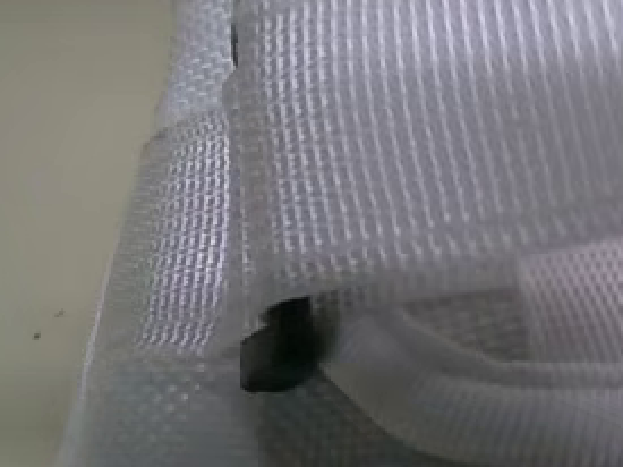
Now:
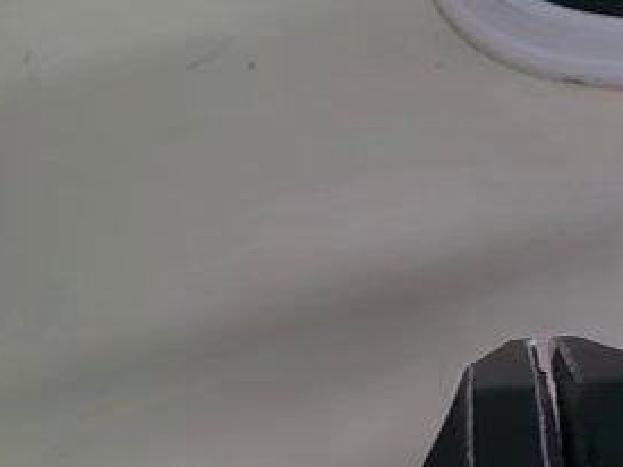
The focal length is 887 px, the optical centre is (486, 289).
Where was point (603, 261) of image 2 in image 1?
out of view
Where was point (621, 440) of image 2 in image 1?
on the gripper
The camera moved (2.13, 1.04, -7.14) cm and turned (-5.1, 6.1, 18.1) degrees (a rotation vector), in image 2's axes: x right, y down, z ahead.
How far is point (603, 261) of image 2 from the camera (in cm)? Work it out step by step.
In image 1: out of view, so can't triangulate
Depth ≈ 20.9 cm
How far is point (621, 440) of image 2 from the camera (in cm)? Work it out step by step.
In image 1: it moves with the camera, so can't triangulate
Depth ≈ 7.2 cm
